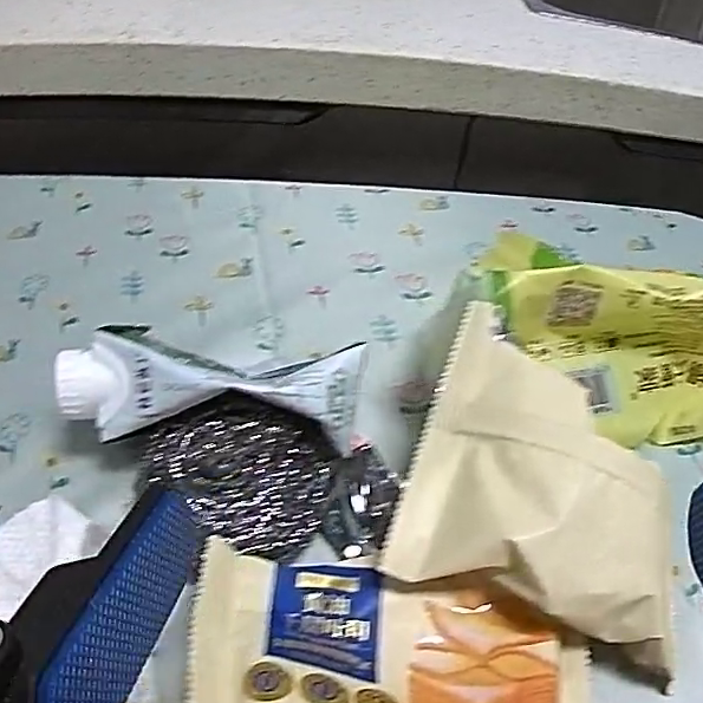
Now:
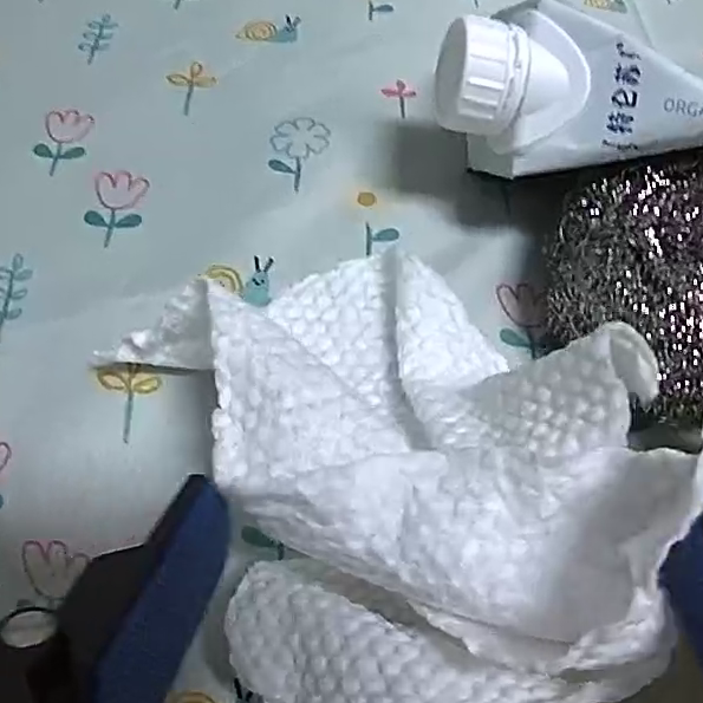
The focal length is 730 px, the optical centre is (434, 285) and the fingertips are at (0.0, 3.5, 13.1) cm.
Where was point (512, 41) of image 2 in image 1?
[81, 365]
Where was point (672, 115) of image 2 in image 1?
[170, 392]
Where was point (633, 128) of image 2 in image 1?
[152, 404]
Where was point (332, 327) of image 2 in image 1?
[21, 542]
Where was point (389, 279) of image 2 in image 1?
[52, 511]
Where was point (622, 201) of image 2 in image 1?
[163, 446]
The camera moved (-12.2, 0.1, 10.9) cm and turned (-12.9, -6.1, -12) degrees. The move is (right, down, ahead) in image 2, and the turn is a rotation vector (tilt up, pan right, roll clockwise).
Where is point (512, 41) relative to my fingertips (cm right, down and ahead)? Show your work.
Match in image 1: (81, 365)
Lens distortion: too large to triangulate
Depth by eye ≈ 15.5 cm
Right of the camera ≈ 1.7 cm
Down from the camera ≈ -5.4 cm
Offset = (right, down, depth) − fingertips = (1.7, -5.4, 15.5) − (0.0, 3.5, 13.1) = (1.7, -8.9, 2.4) cm
Would closing now pinch that exact spot? no
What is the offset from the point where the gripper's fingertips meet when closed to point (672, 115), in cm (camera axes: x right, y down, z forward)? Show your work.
Match in image 1: (170, 392)
Lens distortion: too large to triangulate
Depth by eye ≈ 15.4 cm
Right of the camera ≈ 5.3 cm
Down from the camera ≈ -3.8 cm
Offset = (right, down, depth) − fingertips = (5.3, -3.8, 15.4) − (0.0, 3.5, 13.1) = (5.3, -7.3, 2.3) cm
Would closing now pinch that exact spot? no
